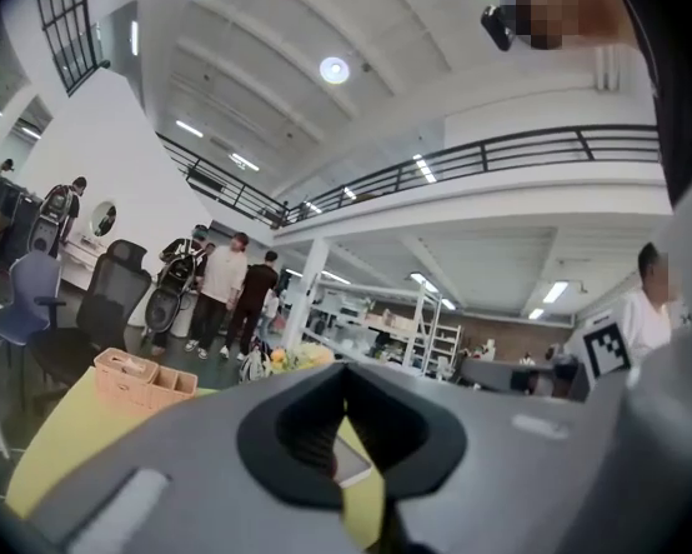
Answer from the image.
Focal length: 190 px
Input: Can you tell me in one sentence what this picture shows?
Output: A wide-angle view from a gripper over a yellow table shows a bright, high-ceilinged workshop with several people standing around, office chairs, shelves and a railed upper level.
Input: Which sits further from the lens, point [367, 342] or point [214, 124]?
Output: point [214, 124]
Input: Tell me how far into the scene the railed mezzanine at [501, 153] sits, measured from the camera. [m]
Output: 2.06
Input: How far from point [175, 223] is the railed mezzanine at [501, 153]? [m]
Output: 5.31
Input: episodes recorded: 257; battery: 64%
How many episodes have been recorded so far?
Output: 257 episodes
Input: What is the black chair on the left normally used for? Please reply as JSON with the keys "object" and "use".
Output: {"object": "black office chair", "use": "sitting at a desk or table while working"}
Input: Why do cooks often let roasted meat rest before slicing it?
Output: Resting lets the juices settle back through the meat, so less runs out when it is cut.
